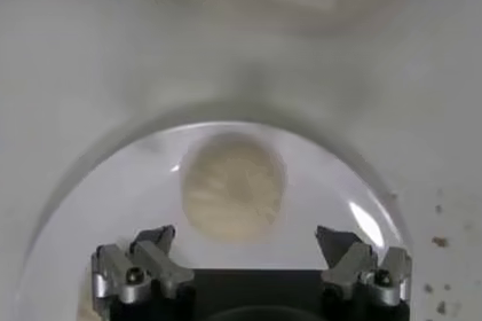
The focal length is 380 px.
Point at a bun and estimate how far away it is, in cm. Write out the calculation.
Location: (232, 185)
Endpoints: (233, 132), (233, 242)
Span in the image = 242 - 132 = 110 px
True span ~ 8.6 cm
Distance from the camera = focal length * true span / span in the image = 380 * 8.6 / 110 = 29.7 cm
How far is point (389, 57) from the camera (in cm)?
35.6
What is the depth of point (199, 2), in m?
0.345
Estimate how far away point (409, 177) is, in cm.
34.3
